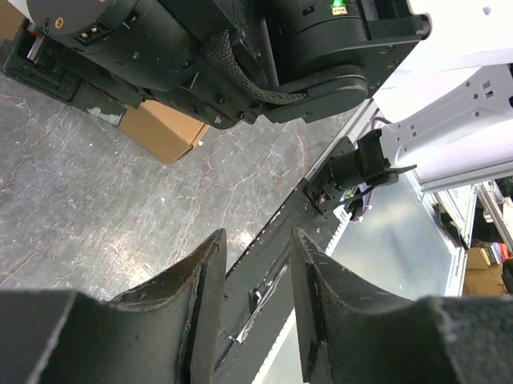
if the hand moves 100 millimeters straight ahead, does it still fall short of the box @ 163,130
yes
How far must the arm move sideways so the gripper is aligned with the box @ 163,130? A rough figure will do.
left by 100 millimeters
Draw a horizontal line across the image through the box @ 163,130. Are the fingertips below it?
yes
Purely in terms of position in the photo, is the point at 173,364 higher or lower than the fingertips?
lower
